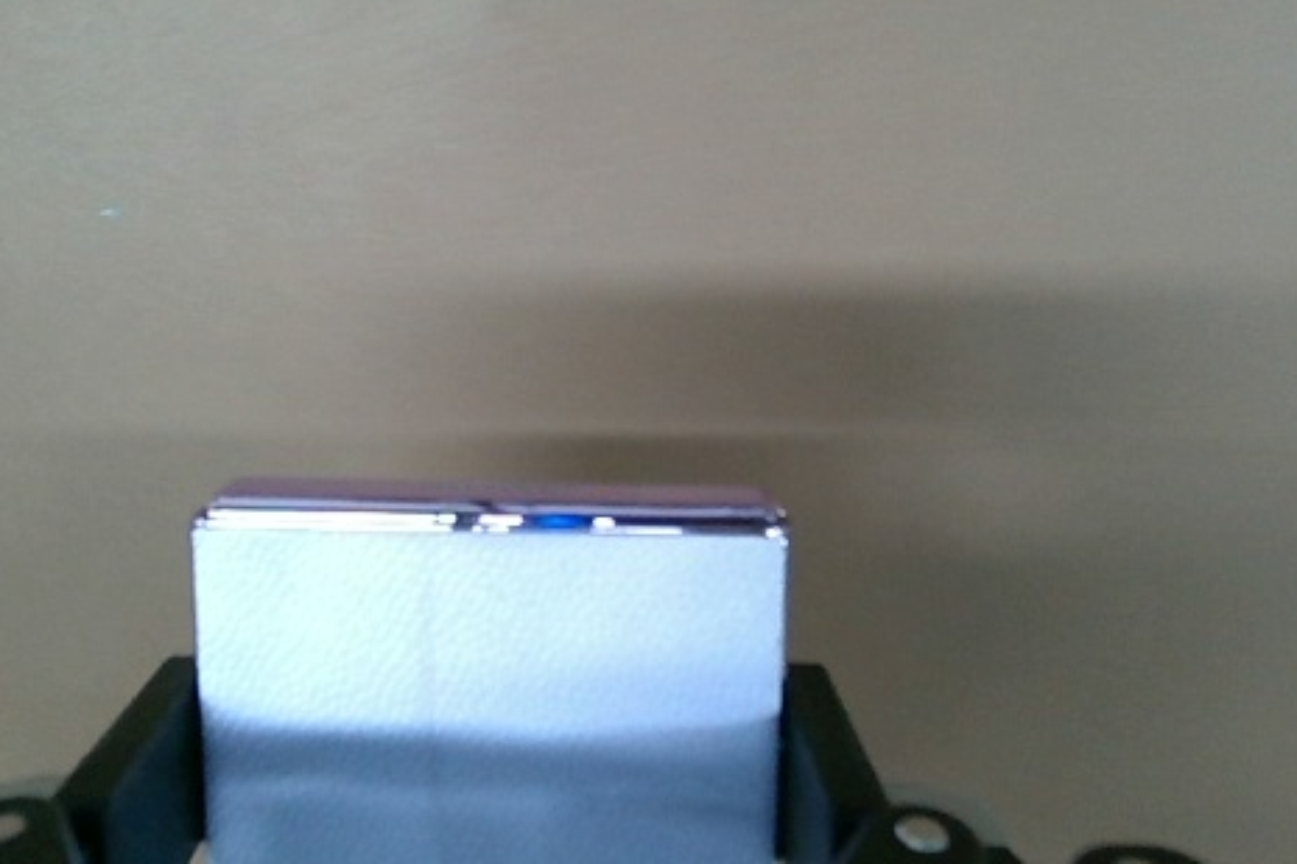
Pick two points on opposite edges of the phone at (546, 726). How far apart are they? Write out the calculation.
Physical size ≈ 7.2 cm
Edges: (202, 726), (775, 726)
Apparent size = 775 - 202 = 573 px
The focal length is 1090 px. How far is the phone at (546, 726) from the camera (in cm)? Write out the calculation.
Depth = focal length * physical size / apparent size = 1090 * 7.2 / 573 = 13.7 cm
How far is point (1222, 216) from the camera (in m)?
0.223
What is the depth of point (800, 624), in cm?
23.7
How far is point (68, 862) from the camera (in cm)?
10.5
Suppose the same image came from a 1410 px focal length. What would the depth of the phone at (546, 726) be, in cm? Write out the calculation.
Depth = focal length * physical size / apparent size = 1410 * 7.2 / 573 = 17.7 cm
